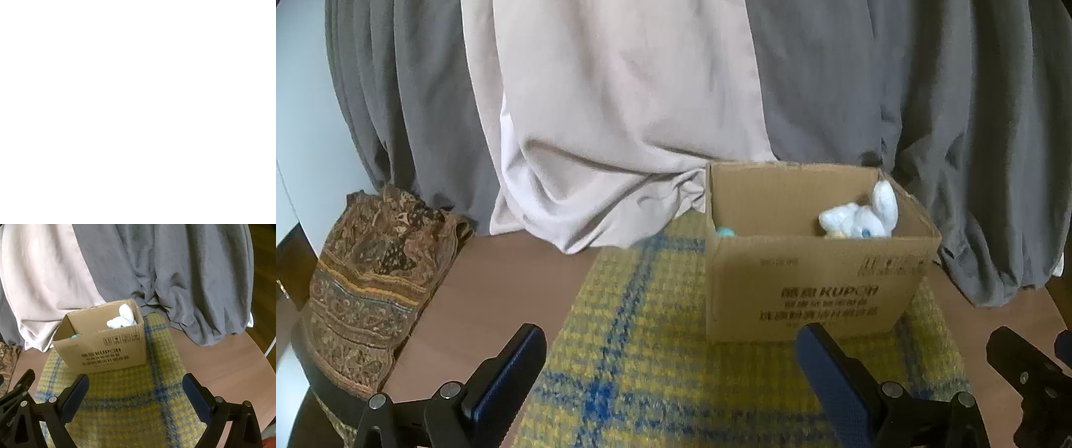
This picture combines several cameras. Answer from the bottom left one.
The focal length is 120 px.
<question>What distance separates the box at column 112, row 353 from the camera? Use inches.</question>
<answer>About 11.4 in</answer>
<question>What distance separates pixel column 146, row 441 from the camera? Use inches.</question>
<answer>About 7.2 in</answer>
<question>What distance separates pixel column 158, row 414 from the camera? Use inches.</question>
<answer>About 9.1 in</answer>
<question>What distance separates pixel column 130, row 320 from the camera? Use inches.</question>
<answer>About 12.5 in</answer>
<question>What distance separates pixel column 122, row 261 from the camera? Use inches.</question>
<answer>About 12.9 in</answer>
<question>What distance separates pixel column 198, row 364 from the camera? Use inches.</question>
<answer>About 13.2 in</answer>
